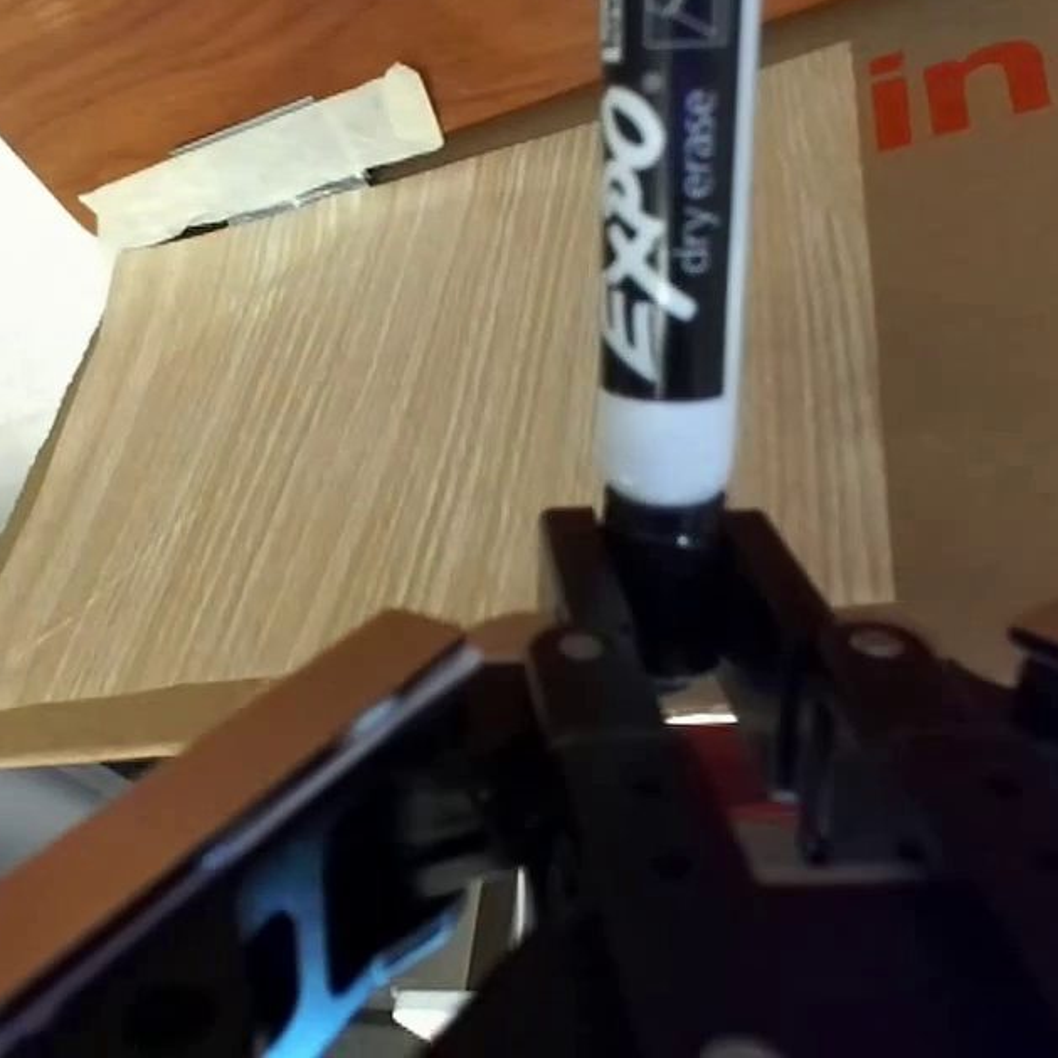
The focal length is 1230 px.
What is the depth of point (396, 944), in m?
0.120
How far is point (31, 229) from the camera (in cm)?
145.7
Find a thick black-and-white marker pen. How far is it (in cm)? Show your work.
Location: (678, 105)
Endpoints: (600, 195), (748, 196)
Size in pixels = √((748 - 600)² + (196 - 195)²) = 148 px
Actual size ≈ 1.6 cm
Distance = focal length × actual size / size in pixels = 1230 × 1.6 / 148 = 13.3 cm
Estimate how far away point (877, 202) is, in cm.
24.9
